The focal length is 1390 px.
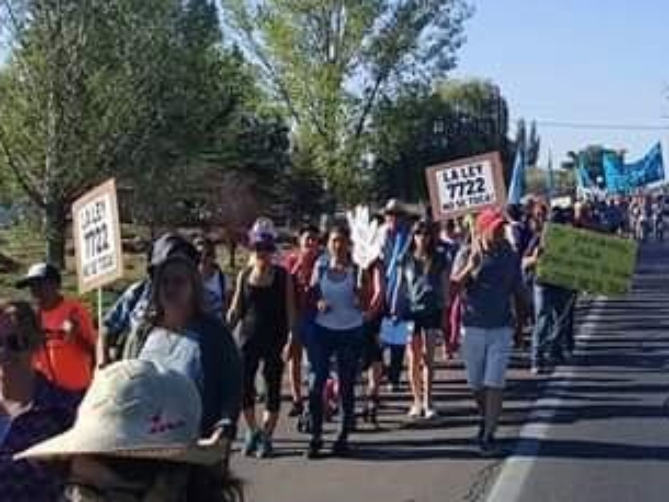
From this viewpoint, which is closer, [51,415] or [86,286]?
[51,415]

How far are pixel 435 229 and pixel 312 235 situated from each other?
2.31 metres

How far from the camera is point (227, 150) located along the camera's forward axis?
41768 mm

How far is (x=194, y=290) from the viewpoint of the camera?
6723mm

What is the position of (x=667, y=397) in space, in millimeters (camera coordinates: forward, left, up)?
(13370, -3227, -1426)

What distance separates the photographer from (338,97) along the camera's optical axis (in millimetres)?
47166

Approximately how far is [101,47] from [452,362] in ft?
55.2

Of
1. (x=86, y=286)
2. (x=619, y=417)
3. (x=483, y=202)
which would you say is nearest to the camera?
(x=86, y=286)

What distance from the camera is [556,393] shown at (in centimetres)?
1380

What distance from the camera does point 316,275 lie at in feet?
37.4

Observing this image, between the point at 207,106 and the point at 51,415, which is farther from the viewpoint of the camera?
the point at 207,106

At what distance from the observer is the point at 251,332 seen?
10.4 meters

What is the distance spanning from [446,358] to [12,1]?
17.7m

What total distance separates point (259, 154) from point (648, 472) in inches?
1612

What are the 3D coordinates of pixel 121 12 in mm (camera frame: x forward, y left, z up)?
(31415, 4756, 5369)

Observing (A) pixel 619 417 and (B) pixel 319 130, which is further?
(B) pixel 319 130

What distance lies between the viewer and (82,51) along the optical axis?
3102 cm

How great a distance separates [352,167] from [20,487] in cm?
4294

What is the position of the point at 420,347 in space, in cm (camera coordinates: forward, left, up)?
(1278, -79, -88)

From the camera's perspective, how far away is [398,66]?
4796cm

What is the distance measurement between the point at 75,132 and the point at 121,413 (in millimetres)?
29087

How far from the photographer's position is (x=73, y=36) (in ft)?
102

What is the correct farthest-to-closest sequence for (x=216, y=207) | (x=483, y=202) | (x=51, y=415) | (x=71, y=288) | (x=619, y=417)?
(x=216, y=207), (x=71, y=288), (x=483, y=202), (x=619, y=417), (x=51, y=415)
